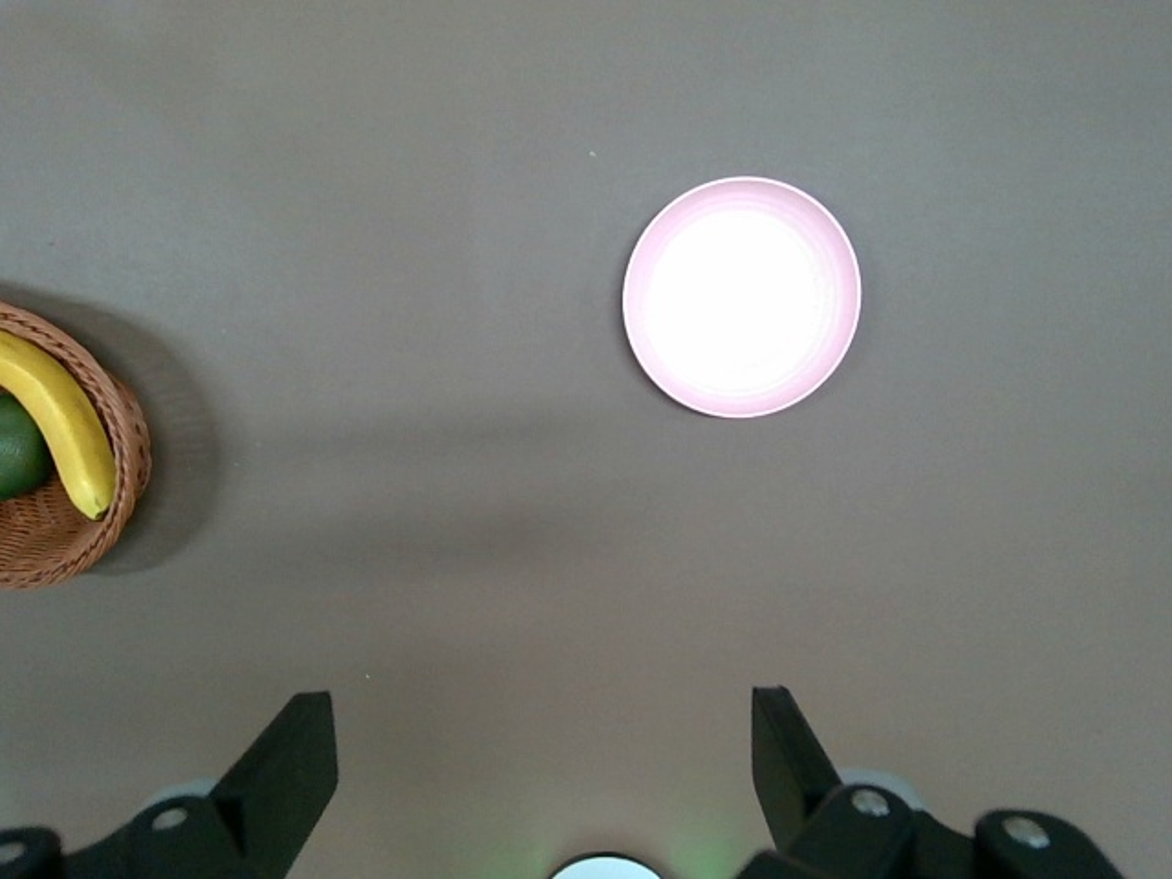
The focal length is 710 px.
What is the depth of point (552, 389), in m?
0.63
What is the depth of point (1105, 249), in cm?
59.3
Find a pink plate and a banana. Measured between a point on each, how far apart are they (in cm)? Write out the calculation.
Pink plate: at (742, 297), depth ≈ 60.1 cm
Banana: at (55, 422), depth ≈ 58.5 cm
Gap in the image plane ≈ 58.4 cm
Depth gap = 60.1 - 58.5 = 1.6 cm
Distance = √(gap in the image plane² + depth gap²) = √(58.4² + 1.6²) = 58.4 cm
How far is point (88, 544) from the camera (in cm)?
59.9
